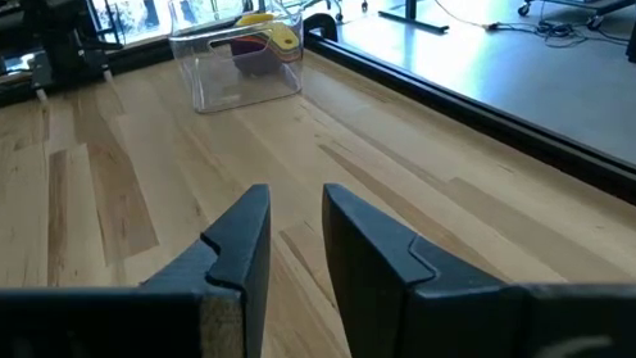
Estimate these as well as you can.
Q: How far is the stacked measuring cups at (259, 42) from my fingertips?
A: About 437 millimeters.
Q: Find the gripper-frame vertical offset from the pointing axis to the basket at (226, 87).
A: 86 millimeters down.
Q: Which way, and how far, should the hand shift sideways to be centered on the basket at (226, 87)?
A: 57 millimeters to the left.
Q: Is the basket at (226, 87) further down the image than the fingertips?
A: No.
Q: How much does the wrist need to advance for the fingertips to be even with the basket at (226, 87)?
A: About 434 millimeters.
